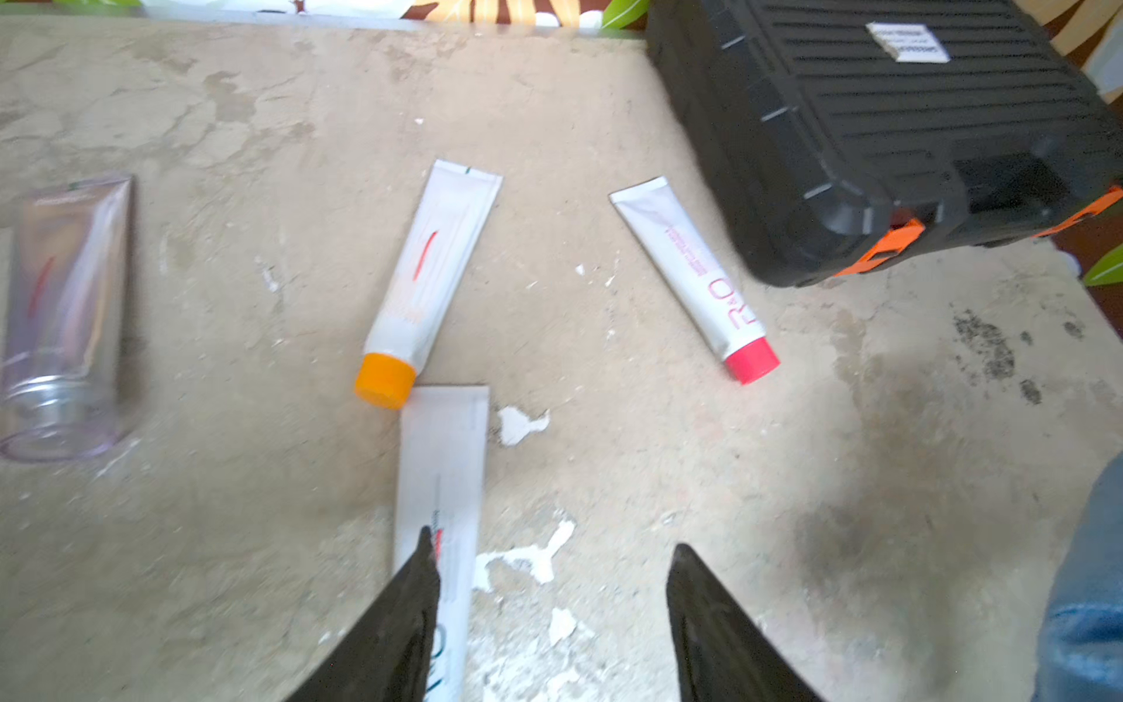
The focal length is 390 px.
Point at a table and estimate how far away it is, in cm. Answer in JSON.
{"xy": [851, 486], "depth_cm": 25.6}
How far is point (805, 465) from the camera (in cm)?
25.6
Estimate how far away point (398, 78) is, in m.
0.31
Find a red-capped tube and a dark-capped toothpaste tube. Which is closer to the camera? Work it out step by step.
Red-capped tube: at (692, 274), depth ≈ 26.7 cm
Dark-capped toothpaste tube: at (440, 463), depth ≈ 20.8 cm
Depths: 20.8 < 26.7
Closer: dark-capped toothpaste tube
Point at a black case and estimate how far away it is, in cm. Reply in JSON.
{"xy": [881, 133], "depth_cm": 26.4}
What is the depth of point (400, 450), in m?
0.22
